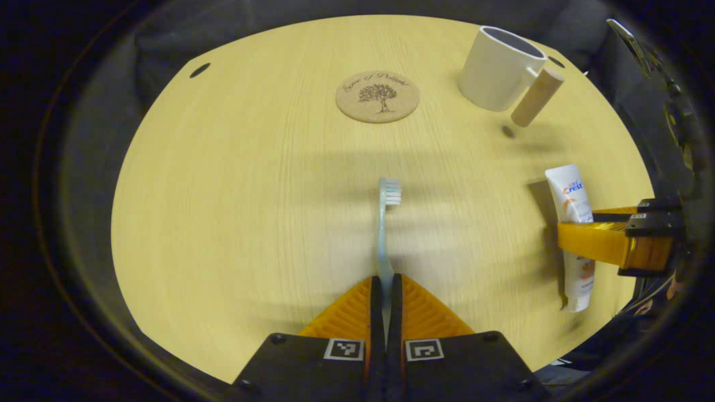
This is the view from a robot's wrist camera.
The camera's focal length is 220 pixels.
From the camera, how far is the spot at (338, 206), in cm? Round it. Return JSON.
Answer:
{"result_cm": 18}
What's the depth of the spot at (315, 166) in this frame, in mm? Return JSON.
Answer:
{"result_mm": 198}
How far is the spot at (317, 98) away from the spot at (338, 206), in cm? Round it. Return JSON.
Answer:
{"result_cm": 15}
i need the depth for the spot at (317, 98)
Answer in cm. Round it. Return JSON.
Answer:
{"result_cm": 23}
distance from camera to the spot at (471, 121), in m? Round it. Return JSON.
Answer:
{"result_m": 0.20}
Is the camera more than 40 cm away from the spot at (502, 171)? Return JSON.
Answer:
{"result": false}
